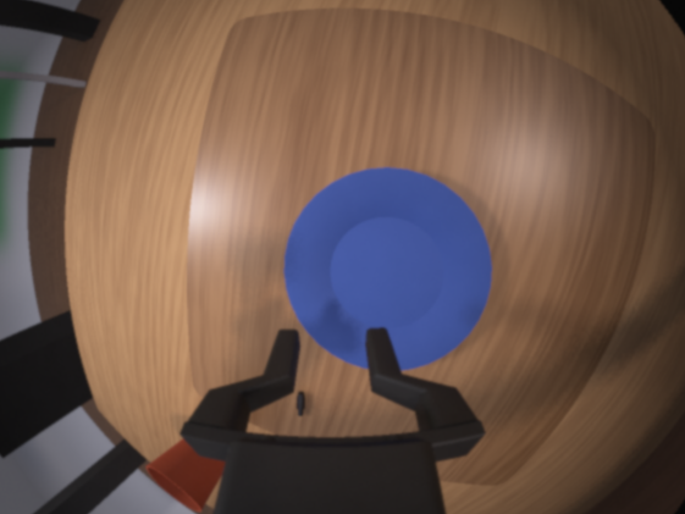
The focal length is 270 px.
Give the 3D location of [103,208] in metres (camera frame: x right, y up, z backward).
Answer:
(-0.328, 0.073, -0.258)

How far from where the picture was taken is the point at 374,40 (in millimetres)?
154

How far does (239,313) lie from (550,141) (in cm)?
29.1

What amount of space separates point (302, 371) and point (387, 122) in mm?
214

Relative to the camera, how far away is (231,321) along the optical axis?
22.9 cm

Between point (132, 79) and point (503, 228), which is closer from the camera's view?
point (503, 228)

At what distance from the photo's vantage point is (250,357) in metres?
0.23

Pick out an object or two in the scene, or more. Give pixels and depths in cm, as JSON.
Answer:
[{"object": "plate", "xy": [388, 266], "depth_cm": 18.2}, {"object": "cup", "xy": [186, 475], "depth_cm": 17.9}, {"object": "plug", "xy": [300, 403], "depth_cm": 22.0}]

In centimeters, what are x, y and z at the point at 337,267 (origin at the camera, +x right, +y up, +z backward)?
(-0.3, -0.8, -19.1)

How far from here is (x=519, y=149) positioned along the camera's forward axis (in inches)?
5.82

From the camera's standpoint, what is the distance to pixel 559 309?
6.27 inches

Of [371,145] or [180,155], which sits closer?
[371,145]

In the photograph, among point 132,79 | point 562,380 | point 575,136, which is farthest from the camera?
point 132,79

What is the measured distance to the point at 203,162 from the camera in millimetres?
204

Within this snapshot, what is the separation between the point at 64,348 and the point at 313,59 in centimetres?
241.2

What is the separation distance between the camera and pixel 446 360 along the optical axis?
7.44 inches

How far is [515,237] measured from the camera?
6.32 inches

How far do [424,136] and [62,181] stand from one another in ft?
8.84
